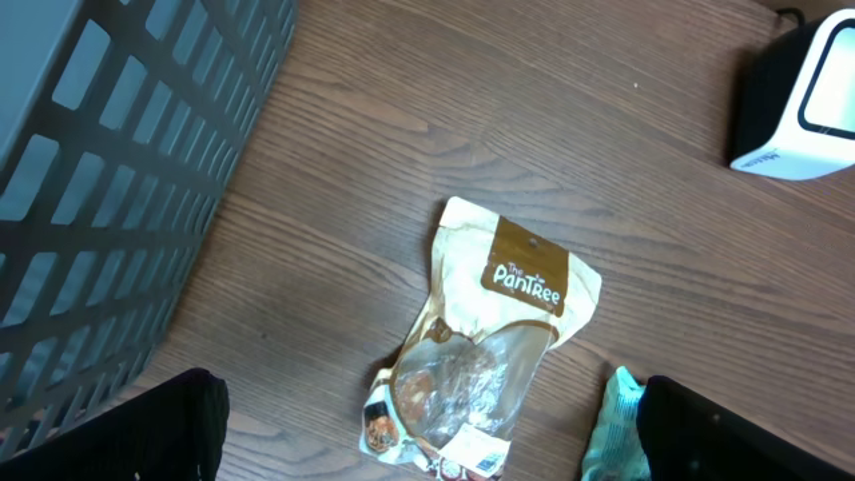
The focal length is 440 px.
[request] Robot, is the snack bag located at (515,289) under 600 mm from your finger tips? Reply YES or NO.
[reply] YES
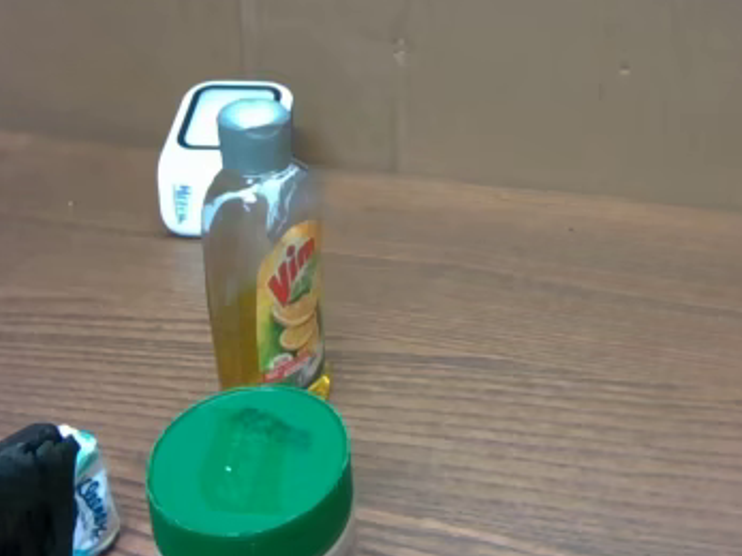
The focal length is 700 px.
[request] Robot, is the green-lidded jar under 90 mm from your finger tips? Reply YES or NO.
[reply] NO
